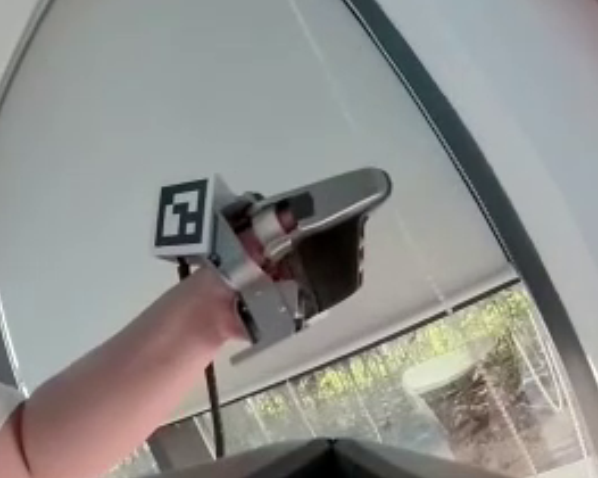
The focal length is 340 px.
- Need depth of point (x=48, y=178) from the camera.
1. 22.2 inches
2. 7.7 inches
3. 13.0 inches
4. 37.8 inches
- 4. 37.8 inches
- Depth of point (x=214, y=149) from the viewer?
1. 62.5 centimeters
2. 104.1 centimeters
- 1. 62.5 centimeters
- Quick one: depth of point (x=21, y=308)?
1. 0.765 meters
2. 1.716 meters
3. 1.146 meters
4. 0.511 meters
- 3. 1.146 meters
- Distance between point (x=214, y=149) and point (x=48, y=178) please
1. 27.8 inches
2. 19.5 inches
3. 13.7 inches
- 1. 27.8 inches
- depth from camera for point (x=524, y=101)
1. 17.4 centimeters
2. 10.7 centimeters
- 1. 17.4 centimeters
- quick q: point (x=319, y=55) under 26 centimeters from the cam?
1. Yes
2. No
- 2. No
